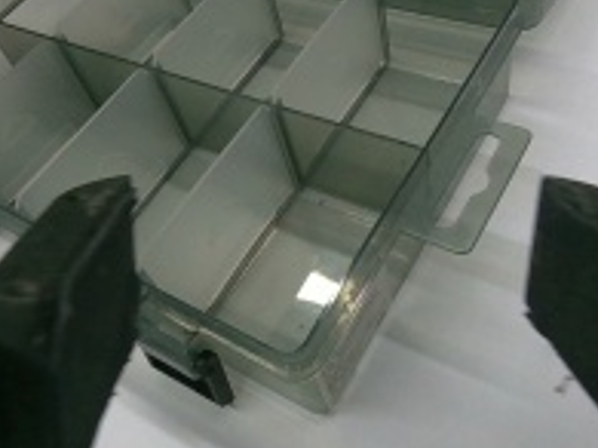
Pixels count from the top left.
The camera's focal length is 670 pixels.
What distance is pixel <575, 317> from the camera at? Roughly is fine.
It's about 0.09 m away.
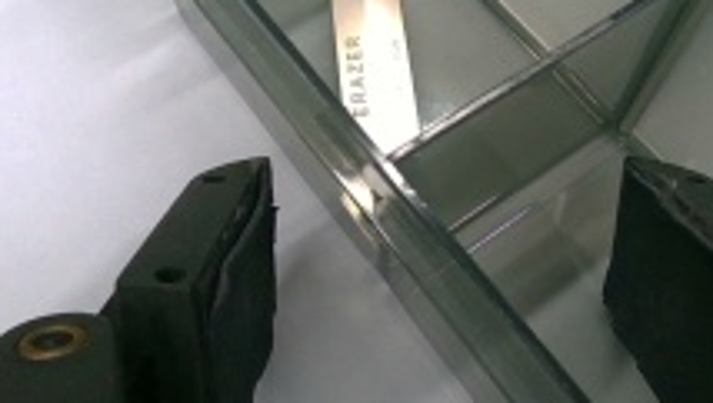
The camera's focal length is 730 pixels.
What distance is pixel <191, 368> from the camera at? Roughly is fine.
It's about 0.07 m away.
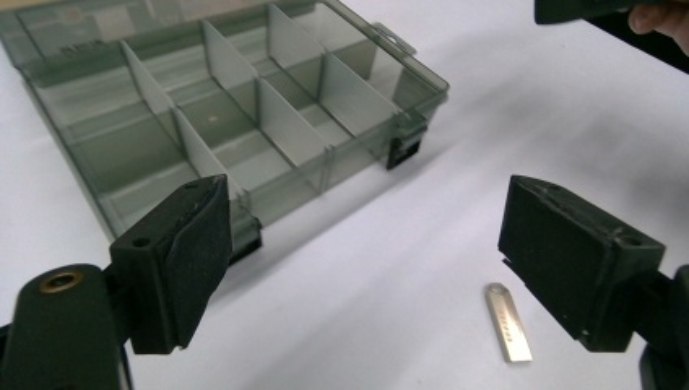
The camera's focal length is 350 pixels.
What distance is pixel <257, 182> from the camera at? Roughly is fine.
It's about 0.20 m away.
